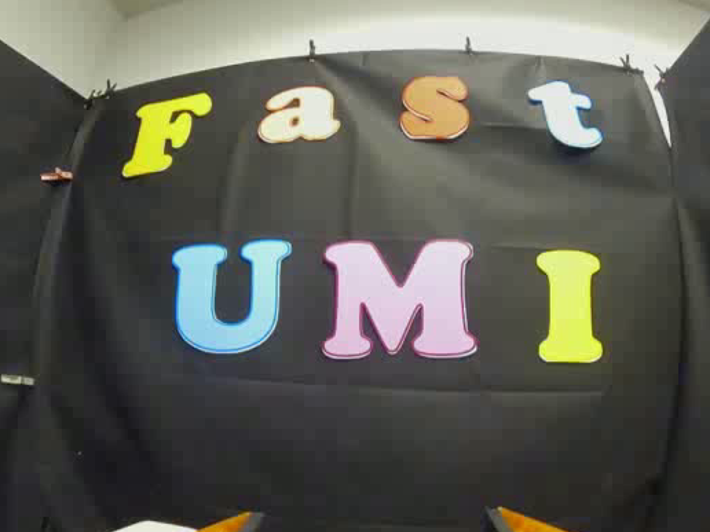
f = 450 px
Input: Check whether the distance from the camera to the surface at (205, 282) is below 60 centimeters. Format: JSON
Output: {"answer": false}
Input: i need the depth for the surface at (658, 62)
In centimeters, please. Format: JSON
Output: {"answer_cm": 119.7}
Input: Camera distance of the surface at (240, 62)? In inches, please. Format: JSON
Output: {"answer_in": 60.3}
